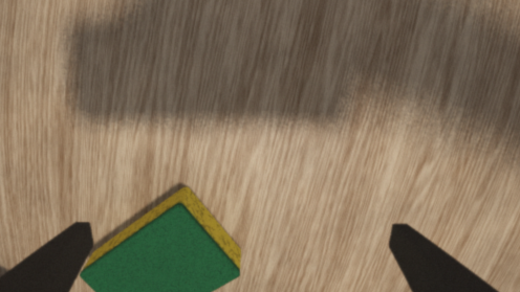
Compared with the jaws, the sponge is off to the left.
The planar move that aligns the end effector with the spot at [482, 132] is eighteen centimetres to the right and one centimetre up.
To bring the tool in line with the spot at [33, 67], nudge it left.
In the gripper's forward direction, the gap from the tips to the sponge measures eleven centimetres.
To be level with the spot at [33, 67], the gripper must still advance fourteen centimetres.
